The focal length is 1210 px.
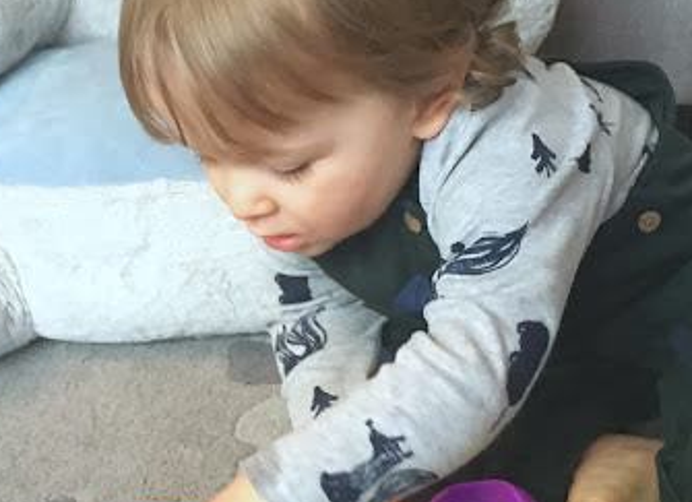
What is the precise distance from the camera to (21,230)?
3.42 feet

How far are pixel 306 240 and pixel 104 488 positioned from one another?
0.83 ft

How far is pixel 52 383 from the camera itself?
0.99 metres

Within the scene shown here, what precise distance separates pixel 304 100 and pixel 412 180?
0.13 meters

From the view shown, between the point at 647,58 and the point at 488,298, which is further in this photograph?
the point at 647,58

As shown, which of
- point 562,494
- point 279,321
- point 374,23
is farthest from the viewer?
point 279,321

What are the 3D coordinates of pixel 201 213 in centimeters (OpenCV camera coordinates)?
(-12, -3, 101)

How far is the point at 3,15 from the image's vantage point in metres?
1.10

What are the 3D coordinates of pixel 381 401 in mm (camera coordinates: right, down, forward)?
(18, 76, 607)

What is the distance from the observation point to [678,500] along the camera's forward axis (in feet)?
2.18

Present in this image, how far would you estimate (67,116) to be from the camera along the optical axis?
1055mm

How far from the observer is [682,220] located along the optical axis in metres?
0.78

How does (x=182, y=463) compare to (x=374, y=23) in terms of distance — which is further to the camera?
(x=182, y=463)

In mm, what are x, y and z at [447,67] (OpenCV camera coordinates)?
(54, -99, 666)

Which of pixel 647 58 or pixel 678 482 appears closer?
pixel 678 482

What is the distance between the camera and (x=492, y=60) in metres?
0.68

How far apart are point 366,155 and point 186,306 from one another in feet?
1.27

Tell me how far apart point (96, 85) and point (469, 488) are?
56 centimetres

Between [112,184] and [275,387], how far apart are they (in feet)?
0.77

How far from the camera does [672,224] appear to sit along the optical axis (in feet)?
2.54

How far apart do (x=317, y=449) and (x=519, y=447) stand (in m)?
0.25

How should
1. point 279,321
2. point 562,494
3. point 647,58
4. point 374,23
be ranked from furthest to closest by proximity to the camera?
point 647,58
point 279,321
point 562,494
point 374,23

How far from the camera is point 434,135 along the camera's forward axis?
0.69m
